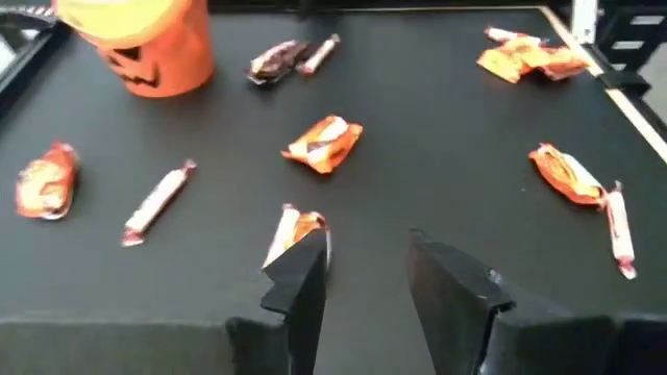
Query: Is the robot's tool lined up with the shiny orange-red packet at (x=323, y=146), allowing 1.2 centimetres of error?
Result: No.
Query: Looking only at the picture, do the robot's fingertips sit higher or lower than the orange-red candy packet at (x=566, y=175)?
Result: Lower.
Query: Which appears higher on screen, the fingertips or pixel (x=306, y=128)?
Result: Pixel (x=306, y=128).
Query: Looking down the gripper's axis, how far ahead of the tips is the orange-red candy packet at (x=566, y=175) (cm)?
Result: 19.7 centimetres.
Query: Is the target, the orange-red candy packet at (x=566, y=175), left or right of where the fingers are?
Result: Right.
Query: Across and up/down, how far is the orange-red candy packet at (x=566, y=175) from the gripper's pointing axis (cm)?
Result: 20.0 centimetres right, 3.6 centimetres down.
